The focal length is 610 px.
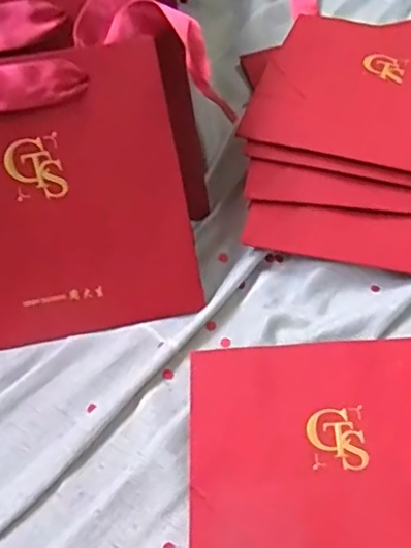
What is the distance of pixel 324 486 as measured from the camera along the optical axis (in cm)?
26.9

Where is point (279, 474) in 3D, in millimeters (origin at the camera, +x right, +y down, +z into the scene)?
(34, 92, 274)

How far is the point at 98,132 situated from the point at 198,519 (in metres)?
0.19

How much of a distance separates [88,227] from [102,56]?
3.33 inches

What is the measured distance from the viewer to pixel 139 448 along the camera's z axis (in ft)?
0.96

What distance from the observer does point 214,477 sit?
0.902ft

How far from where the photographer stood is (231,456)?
28.0cm

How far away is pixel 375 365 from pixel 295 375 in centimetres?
4.0

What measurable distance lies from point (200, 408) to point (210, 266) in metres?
0.09

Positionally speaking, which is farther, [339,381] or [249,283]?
[249,283]

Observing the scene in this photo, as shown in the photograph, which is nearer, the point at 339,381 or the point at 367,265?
the point at 339,381

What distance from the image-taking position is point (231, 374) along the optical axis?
0.30 meters

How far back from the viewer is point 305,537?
25.7 cm

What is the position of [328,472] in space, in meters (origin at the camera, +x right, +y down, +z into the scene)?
(0.057, 0.091, 0.273)

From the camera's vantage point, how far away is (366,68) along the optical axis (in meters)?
0.39

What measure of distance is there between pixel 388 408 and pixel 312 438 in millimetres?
40

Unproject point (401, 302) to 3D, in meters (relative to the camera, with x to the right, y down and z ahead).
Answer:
(0.105, 0.016, 0.321)

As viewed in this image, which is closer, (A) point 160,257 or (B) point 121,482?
(B) point 121,482

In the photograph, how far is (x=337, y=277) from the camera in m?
0.34

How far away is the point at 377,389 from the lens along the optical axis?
0.958 feet

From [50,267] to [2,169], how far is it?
53 millimetres
